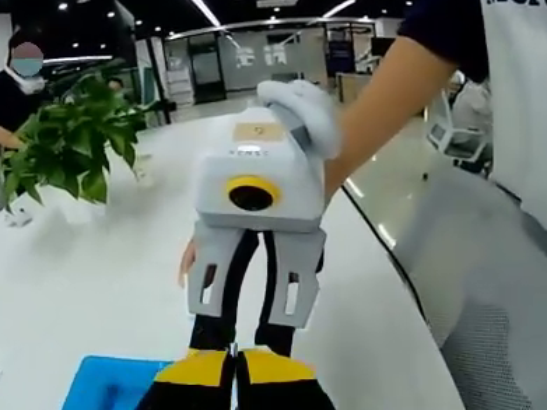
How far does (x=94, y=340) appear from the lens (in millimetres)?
305

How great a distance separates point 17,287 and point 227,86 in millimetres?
5560

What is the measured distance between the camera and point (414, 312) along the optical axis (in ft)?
1.064

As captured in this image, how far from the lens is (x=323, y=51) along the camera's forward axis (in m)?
5.343

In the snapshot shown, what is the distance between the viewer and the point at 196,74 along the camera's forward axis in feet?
16.918

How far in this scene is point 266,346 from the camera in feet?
0.513

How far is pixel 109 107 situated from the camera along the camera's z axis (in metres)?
0.557

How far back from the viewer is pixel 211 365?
9.4cm

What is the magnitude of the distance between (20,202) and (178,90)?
4.985 m

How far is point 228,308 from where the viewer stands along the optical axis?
17.2cm

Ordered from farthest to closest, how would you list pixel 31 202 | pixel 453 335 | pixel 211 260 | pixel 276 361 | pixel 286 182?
pixel 31 202, pixel 453 335, pixel 211 260, pixel 286 182, pixel 276 361

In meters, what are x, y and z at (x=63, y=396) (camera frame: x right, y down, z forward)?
(-0.234, 0.223, 0.221)

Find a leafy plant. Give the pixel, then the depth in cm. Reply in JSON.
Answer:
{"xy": [70, 146], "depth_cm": 45.7}

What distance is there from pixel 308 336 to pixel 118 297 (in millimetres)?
284

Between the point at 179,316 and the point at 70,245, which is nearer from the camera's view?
the point at 179,316

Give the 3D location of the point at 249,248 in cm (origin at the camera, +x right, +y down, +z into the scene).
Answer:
(-1.6, 2.9, 19.7)

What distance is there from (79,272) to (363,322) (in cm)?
47.5
